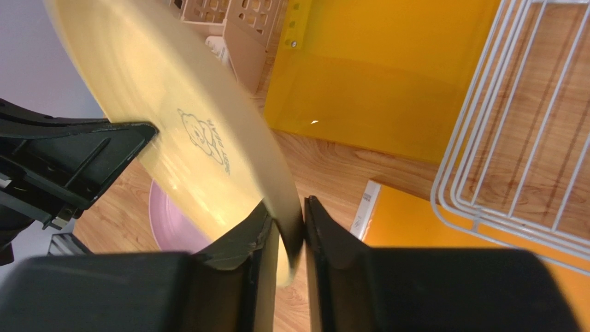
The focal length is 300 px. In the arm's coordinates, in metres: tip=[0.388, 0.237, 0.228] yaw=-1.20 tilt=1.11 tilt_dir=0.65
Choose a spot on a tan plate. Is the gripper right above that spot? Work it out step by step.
Tan plate: pixel (158, 81)
Spot straight below the gripper: (380, 204)
Error right in the image ≈ -0.073 m
Error up in the image ≈ 0.069 m
Image right, in the arm's axes = (cos(yaw), sin(yaw)) = (cos(-1.20), sin(-1.20)) = (0.362, -0.932)
Image up, in the arm's axes = (-sin(yaw), cos(yaw)) = (0.932, 0.362)
Move = error right * image right + error up * image up = -0.073 * (0.362, -0.932) + 0.069 * (0.932, 0.362) = (0.038, 0.093) m
Goal = tip + move = (0.388, 0.237) + (0.038, 0.093) = (0.426, 0.330) m
Length of the move = sqrt(0.038^2 + 0.093^2) = 0.100 m
Lined up (within 0.02 m)? 0.100 >= 0.02, so no
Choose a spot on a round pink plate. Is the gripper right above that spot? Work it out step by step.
Round pink plate: pixel (179, 236)
Spot straight below the gripper: (380, 204)
Error right in the image ≈ -0.313 m
Error up in the image ≈ -0.047 m
Image right, in the arm's axes = (cos(yaw), sin(yaw)) = (cos(-1.20), sin(-1.20)) = (0.362, -0.932)
Image up, in the arm's axes = (-sin(yaw), cos(yaw)) = (0.932, 0.362)
Move = error right * image right + error up * image up = -0.313 * (0.362, -0.932) + (-0.047) * (0.932, 0.362) = (-0.157, 0.275) m
Goal = tip + move = (0.388, 0.237) + (-0.157, 0.275) = (0.231, 0.512) m
Length of the move = sqrt((-0.157)^2 + 0.275^2) = 0.317 m
Lined up (within 0.02 m)? 0.317 >= 0.02, so no
